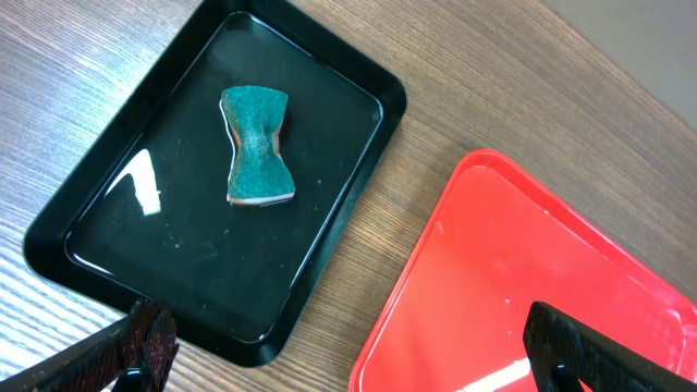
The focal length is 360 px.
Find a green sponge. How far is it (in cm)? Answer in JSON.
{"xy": [256, 144], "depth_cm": 28.0}
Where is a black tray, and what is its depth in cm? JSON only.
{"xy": [186, 271], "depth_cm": 28.4}
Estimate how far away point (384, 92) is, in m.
0.335
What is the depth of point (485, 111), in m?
0.393
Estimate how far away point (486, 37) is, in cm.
40.6
